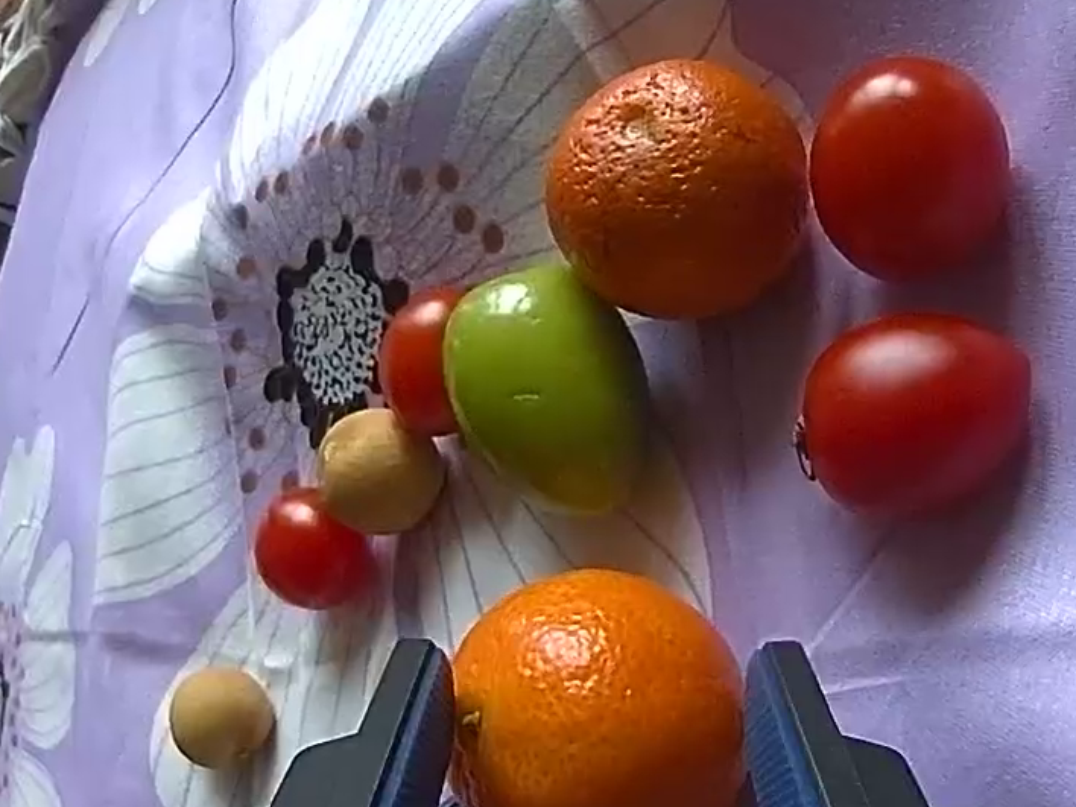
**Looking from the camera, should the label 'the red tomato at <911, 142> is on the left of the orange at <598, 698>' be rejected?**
Yes.

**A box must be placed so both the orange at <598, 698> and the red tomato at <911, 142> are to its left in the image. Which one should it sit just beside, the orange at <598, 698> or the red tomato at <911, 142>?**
The red tomato.

